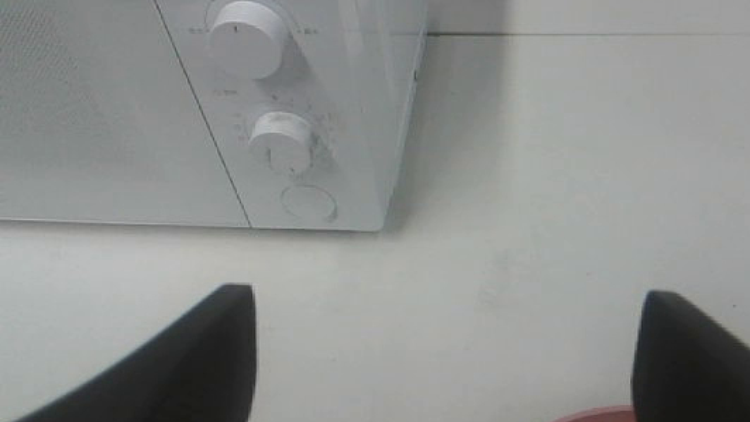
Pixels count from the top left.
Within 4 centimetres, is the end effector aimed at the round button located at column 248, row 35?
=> No.
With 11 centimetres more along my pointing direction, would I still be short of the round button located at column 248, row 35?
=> Yes.
